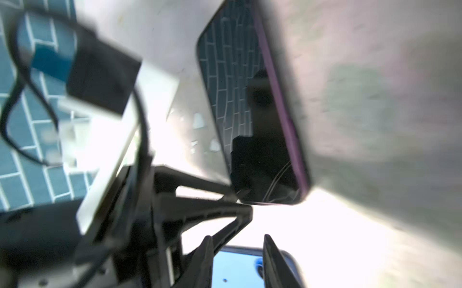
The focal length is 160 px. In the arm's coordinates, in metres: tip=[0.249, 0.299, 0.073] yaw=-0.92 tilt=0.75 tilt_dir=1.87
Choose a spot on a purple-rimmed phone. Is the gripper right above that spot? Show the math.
Purple-rimmed phone: at (249, 112)
Spot straight below the gripper: (279, 200)
Error right in the image ≈ -0.028 m
Error up in the image ≈ 0.069 m
Image right, in the arm's axes = (cos(yaw), sin(yaw)) = (cos(-0.92), sin(-0.92)) = (0.606, -0.796)
Image up, in the arm's axes = (-sin(yaw), cos(yaw)) = (0.796, 0.606)
Move = error right · image right + error up · image up = -0.028 · (0.606, -0.796) + 0.069 · (0.796, 0.606) = (0.038, 0.064) m
Target = tip + move = (0.249, 0.299) + (0.038, 0.064) = (0.287, 0.363) m
Distance to move = √(0.038² + 0.064²) = 0.074 m
Lined up (within 0.02 m)? 0.074 ≥ 0.02, so no
